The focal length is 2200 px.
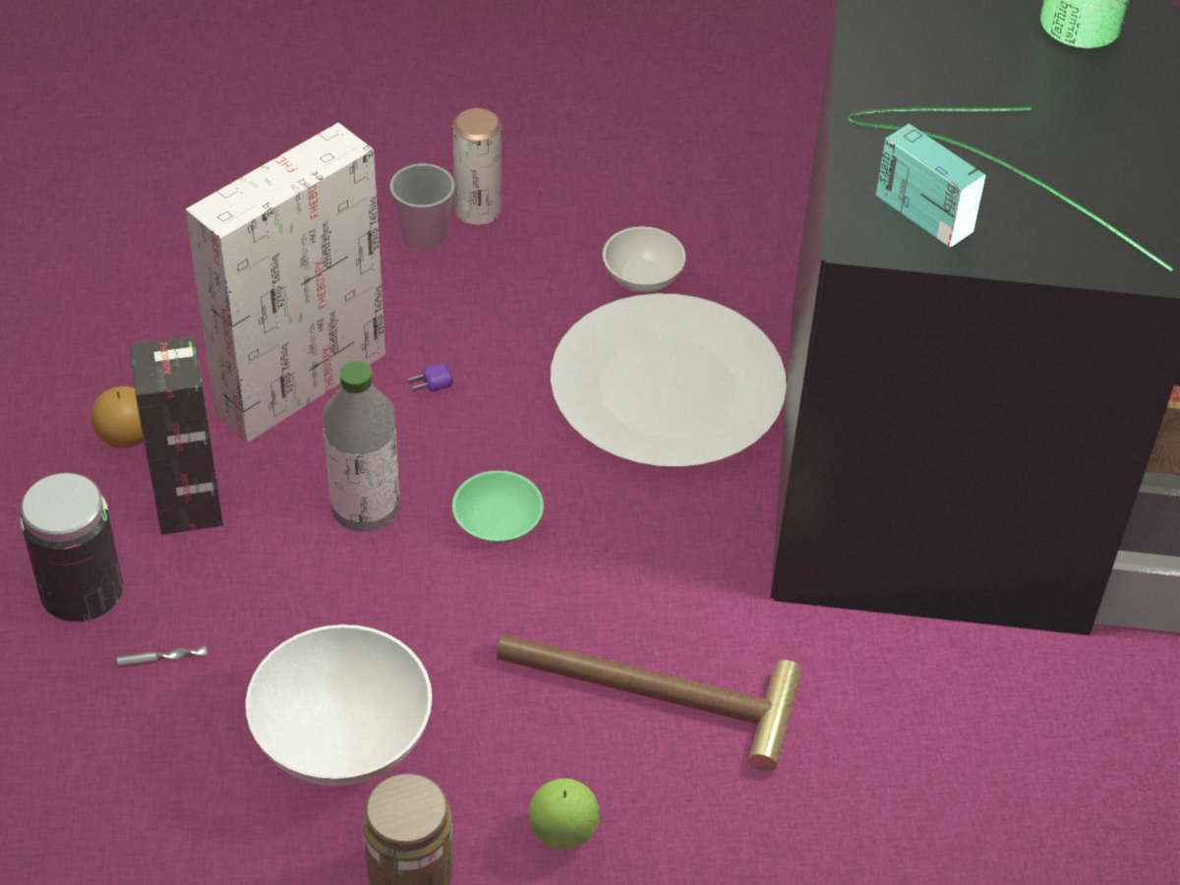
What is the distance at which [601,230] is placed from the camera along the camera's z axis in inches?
98.53

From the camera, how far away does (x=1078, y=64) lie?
6.549 feet

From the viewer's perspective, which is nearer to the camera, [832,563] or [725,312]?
[832,563]

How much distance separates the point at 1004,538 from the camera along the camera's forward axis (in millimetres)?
2050

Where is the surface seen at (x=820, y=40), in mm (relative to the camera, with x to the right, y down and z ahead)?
(287, -500, 2741)

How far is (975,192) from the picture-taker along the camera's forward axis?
180.4 cm

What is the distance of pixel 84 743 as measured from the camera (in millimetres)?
2028

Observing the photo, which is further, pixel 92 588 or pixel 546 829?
pixel 92 588

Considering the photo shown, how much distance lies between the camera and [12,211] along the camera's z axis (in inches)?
98.18

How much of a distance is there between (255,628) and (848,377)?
0.63 m

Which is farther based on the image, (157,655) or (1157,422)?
(157,655)

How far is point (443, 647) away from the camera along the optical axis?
2112 millimetres

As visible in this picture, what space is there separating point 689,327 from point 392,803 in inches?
28.76

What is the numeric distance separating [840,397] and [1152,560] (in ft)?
1.51

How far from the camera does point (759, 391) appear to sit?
7.640ft

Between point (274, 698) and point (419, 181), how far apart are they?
690mm

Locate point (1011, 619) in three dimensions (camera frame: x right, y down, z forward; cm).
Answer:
(40.9, 17.2, 214.0)
